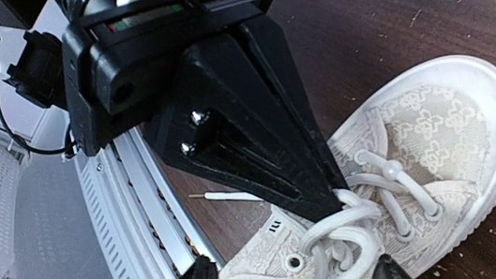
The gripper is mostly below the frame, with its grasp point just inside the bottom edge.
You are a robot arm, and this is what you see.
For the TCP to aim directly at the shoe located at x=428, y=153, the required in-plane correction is 7.1 cm to the right and 0.0 cm up.
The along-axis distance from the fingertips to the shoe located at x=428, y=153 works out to 6.9 cm.
